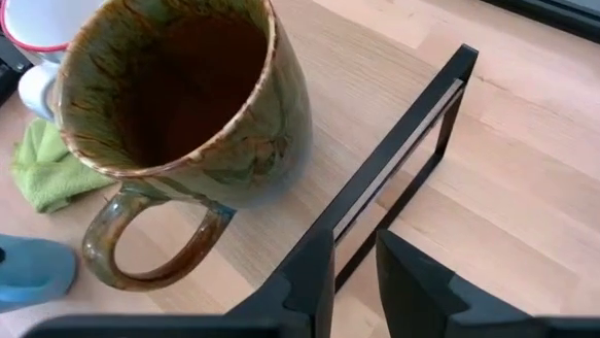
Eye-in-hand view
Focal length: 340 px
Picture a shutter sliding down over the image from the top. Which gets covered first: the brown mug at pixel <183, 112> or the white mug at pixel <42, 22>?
the white mug

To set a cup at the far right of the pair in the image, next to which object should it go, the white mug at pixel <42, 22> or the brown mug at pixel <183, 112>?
the brown mug

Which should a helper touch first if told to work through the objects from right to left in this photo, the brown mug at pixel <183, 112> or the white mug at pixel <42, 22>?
the brown mug

